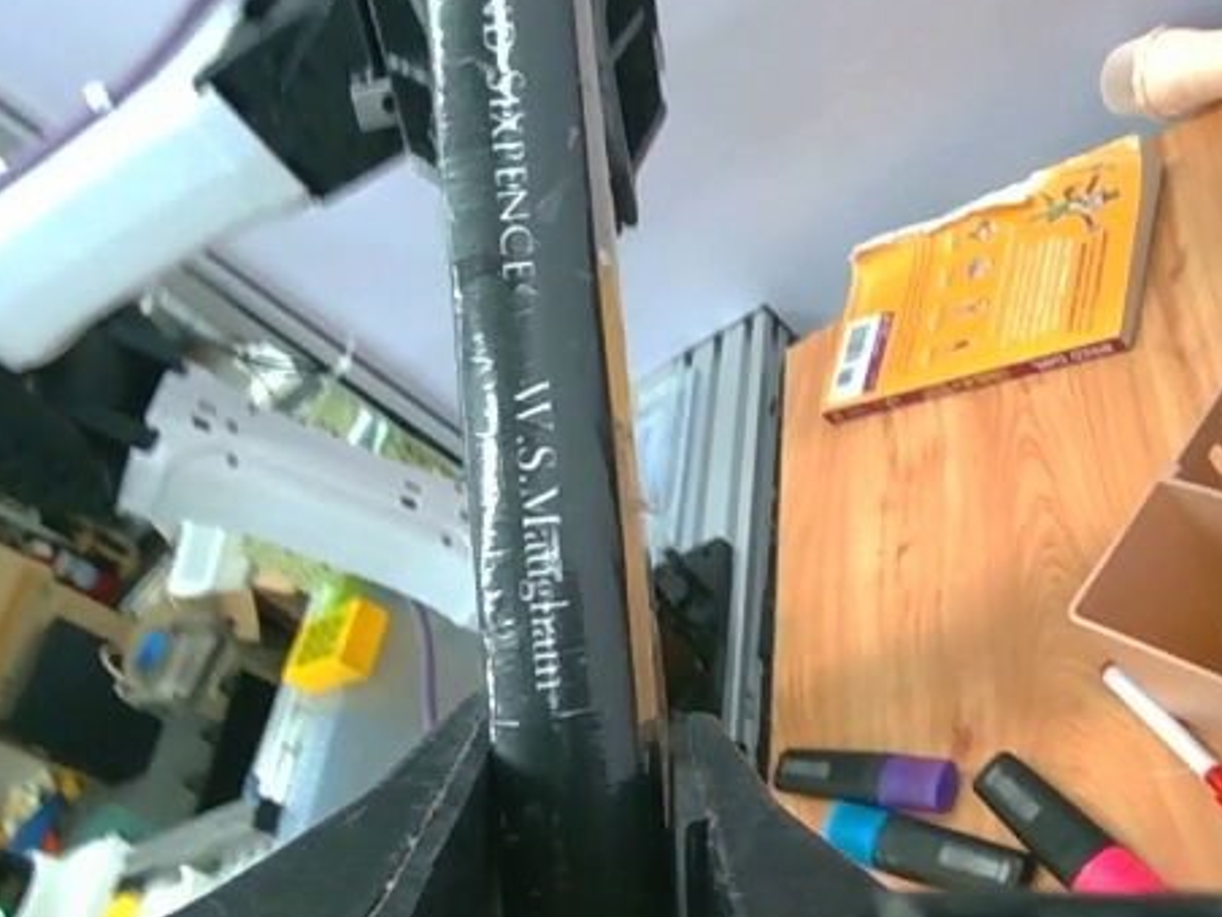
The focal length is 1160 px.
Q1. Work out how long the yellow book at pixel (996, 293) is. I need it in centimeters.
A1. The real-world length of the yellow book at pixel (996, 293) comes to approximately 19.3 centimetres.

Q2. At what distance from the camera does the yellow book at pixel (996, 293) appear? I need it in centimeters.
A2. The estimated depth of the yellow book at pixel (996, 293) from the camera is 66.3 centimetres.

